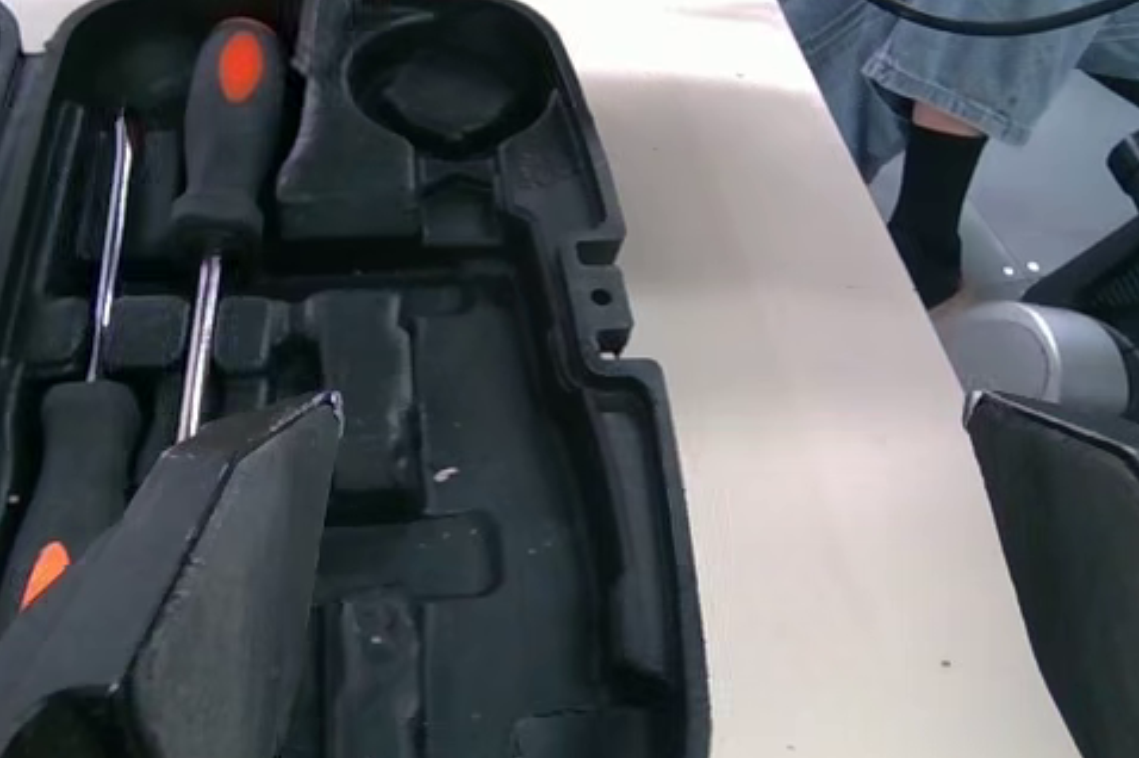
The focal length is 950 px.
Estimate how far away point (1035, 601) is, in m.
0.09
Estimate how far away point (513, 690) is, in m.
0.18
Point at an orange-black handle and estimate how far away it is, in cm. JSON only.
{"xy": [234, 110], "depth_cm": 24.4}
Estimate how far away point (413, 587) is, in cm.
19.3
